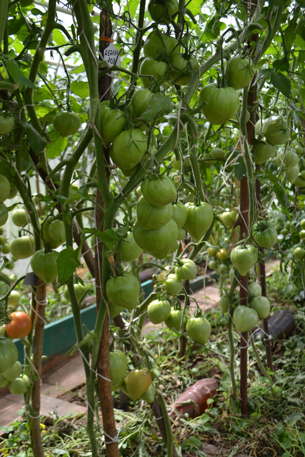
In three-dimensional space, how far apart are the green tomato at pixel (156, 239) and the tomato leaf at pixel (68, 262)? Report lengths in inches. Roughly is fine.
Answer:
Approx. 7 inches
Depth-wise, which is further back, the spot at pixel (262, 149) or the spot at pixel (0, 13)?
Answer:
The spot at pixel (262, 149)
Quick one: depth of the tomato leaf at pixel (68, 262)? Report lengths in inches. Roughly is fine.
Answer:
Approx. 42 inches
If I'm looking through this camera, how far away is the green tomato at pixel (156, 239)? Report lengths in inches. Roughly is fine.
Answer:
Approx. 42 inches
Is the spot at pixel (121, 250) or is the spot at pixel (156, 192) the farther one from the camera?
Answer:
The spot at pixel (121, 250)
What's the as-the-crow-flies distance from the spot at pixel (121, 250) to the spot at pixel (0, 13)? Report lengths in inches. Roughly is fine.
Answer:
Approx. 20 inches
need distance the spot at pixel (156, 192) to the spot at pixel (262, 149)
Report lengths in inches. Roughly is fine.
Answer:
Approx. 27 inches
